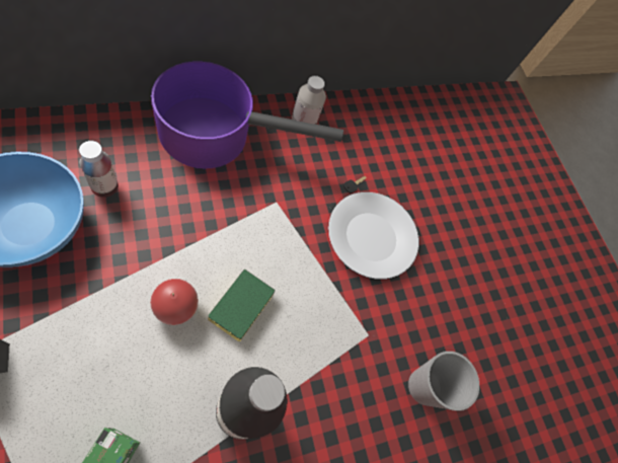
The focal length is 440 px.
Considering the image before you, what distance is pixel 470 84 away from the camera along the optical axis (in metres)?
1.08

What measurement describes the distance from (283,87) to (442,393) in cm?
69.3

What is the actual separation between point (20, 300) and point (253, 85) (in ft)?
1.94

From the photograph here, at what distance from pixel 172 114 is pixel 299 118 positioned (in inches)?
9.64

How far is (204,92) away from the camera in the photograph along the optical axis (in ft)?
2.85

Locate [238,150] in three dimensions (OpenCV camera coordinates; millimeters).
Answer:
(-132, -152, 831)

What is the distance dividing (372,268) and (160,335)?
37.4 centimetres

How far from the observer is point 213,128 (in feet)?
2.81

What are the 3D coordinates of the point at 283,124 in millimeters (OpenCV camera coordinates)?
(-45, -188, 773)

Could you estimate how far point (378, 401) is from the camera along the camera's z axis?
0.71 m

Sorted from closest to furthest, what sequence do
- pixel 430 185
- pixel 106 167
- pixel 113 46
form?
pixel 106 167, pixel 113 46, pixel 430 185

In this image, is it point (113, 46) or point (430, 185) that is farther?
point (430, 185)

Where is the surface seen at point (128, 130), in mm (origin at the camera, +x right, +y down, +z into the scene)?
(-335, -187, 820)

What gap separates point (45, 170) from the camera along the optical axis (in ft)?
2.34

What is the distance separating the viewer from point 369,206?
85.4cm

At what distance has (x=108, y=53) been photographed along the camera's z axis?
77.7 cm

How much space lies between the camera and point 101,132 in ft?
2.65

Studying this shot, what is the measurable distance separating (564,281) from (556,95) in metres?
1.86

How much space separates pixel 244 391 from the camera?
0.45 meters

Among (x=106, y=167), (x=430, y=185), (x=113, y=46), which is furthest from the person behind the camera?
(x=430, y=185)

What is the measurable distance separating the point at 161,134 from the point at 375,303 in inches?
18.94
